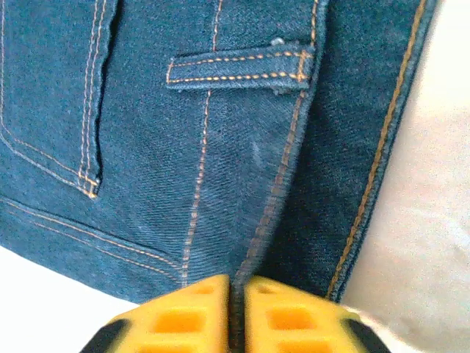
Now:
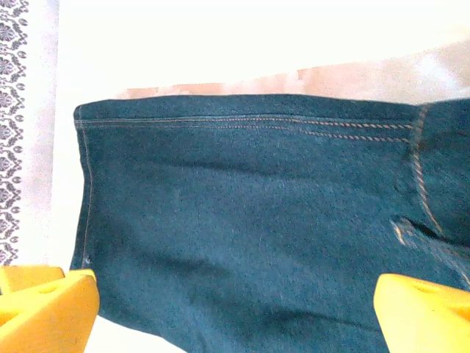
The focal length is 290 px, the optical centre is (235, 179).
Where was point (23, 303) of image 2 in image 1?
on the gripper
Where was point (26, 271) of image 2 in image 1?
out of view
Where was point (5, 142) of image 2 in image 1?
out of view
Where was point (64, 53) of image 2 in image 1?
out of view
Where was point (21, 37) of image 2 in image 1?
out of view
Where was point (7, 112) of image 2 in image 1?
out of view
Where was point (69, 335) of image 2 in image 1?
on the gripper
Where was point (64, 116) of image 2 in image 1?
out of view
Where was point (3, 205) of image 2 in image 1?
out of view
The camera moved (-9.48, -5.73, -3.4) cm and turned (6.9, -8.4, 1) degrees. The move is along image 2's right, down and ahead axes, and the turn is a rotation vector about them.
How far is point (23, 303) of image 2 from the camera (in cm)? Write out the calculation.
Same point in image 1: it moves with the camera, so can't triangulate
Depth by eye ≈ 7.1 cm
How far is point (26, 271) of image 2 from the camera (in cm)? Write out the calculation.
Same point in image 1: out of view, so can't triangulate
Depth by eye ≈ 18.5 cm
